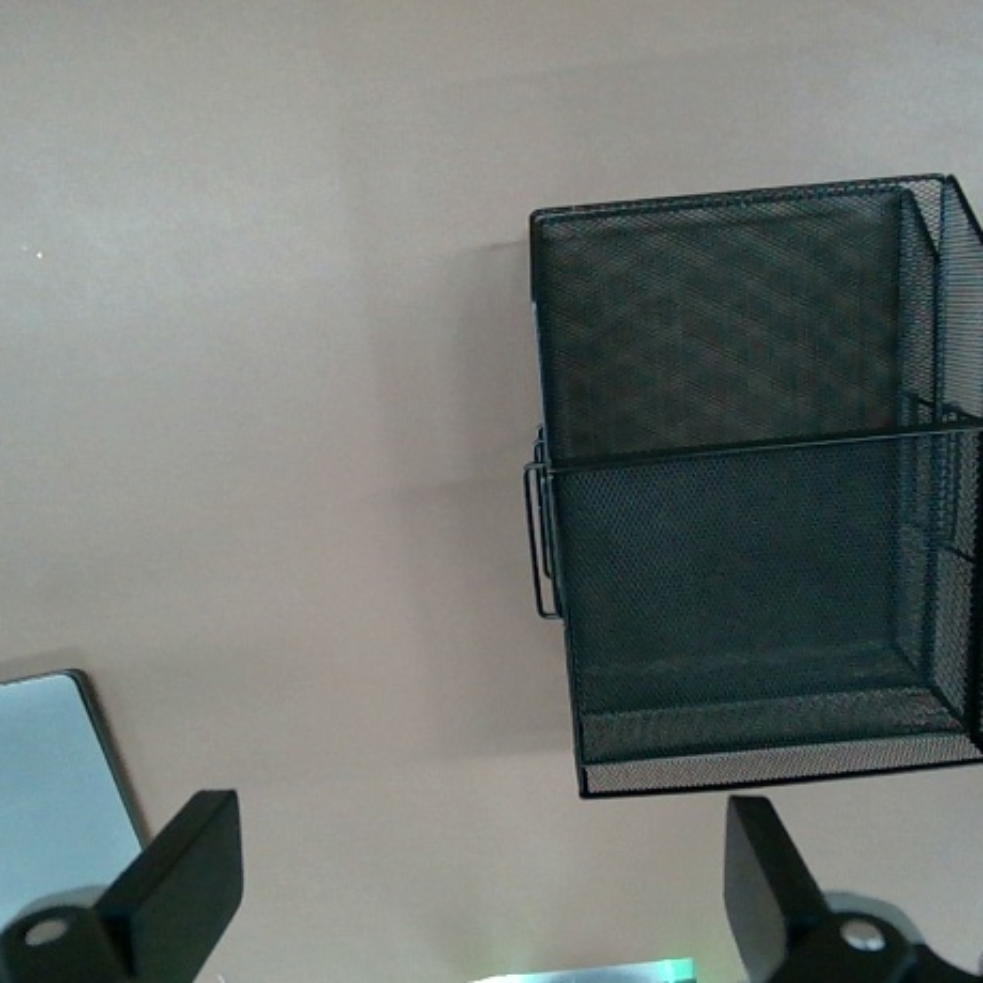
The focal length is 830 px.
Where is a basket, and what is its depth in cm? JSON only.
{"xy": [770, 471], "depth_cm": 58.2}
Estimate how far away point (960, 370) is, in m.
0.474
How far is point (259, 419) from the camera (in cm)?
57.7
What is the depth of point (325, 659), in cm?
62.5
